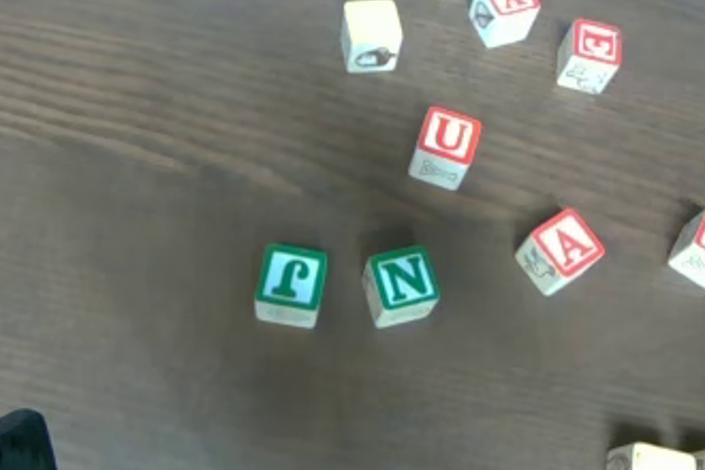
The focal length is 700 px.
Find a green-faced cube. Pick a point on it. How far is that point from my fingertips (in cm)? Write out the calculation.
Where the fingertips would meet: pixel (376, 452), depth ≈ 9.5 cm
Green-faced cube: pixel (289, 289), depth ≈ 32.8 cm
Ahead = object depth - fingertip depth = 32.8 - 9.5 = 23.3 cm
Right of the fingertips ≈ -4.3 cm
Down from the fingertips ≈ 0.5 cm
Distance = √(ahead² + right² + down²) = √(23.3² + (-4.3)² + 0.5²) = 23.7 cm
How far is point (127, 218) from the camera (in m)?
0.363
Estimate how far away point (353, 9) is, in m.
0.406
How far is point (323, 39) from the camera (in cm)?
43.1
